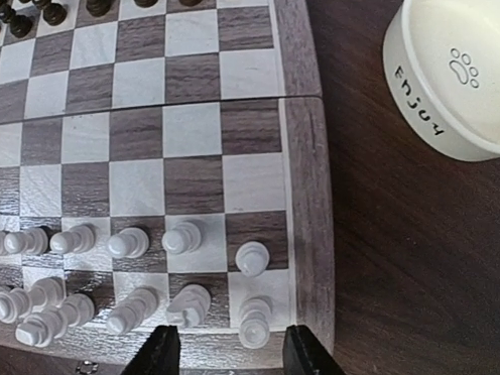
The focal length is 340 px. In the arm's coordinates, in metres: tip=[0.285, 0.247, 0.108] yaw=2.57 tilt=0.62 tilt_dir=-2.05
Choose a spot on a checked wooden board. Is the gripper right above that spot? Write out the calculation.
Checked wooden board: at (165, 113)
Going straight down, the gripper lands at: (240, 298)
Offset right in the picture ≈ -0.038 m
Offset up in the picture ≈ 0.097 m
Picture right, in the arm's axes = (cos(yaw), sin(yaw)) = (cos(2.57), sin(2.57)) = (-0.841, 0.541)
Picture up, in the arm's axes = (-sin(yaw), cos(yaw)) = (-0.541, -0.841)
Move = offset right × picture right + offset up × picture up = -0.038 × (-0.841, 0.541) + 0.097 × (-0.541, -0.841) = (-0.021, -0.102) m
New position = tip + move = (0.285, 0.247) + (-0.021, -0.102) = (0.264, 0.145) m
Distance to move = √((-0.021)² + (-0.102)²) = 0.104 m
Lined up (within 0.02 m)? 0.104 ≥ 0.02, so no
